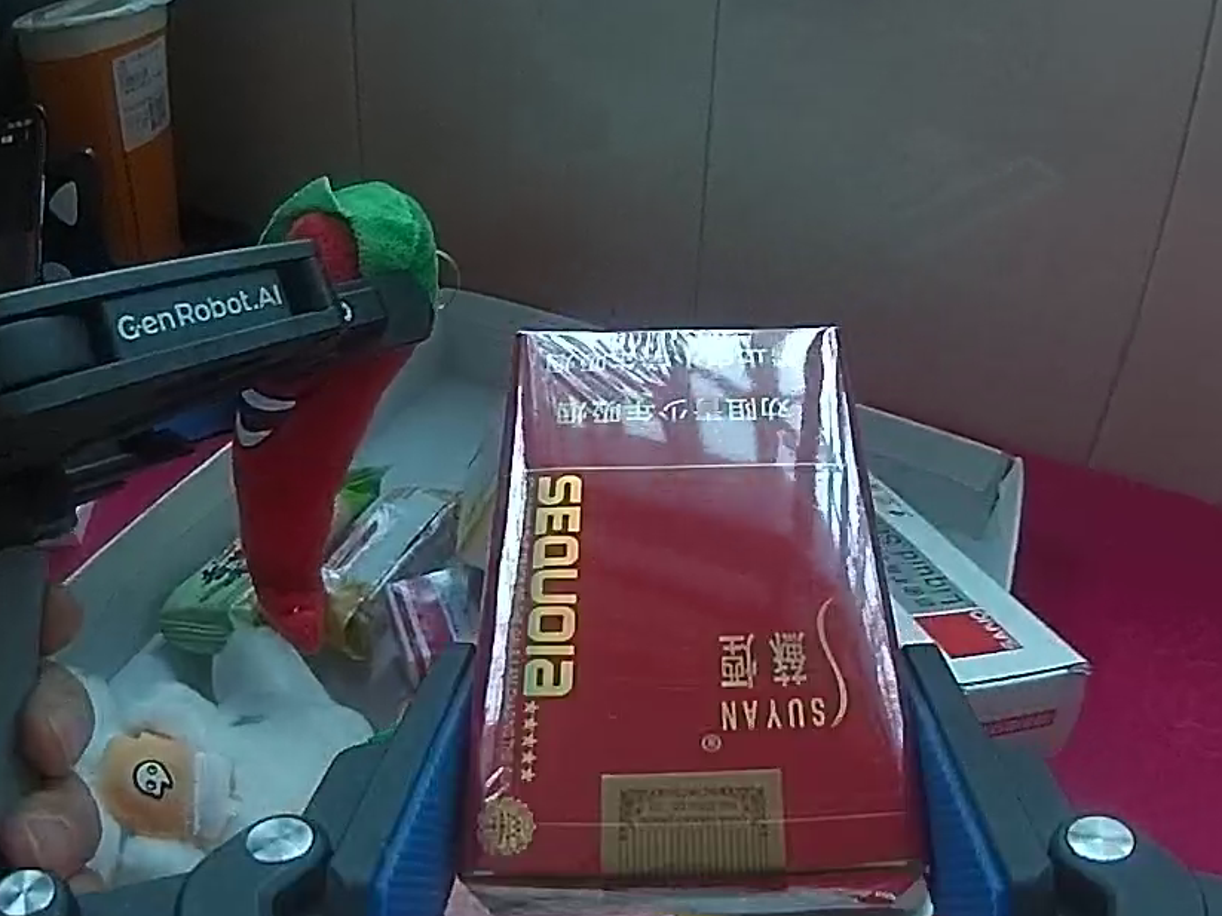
In reality, the red Sequoia cigarette pack at (695, 720) is 2.0 inches wide.
The red Sequoia cigarette pack at (695, 720) has a depth from the camera of 4.0 inches.
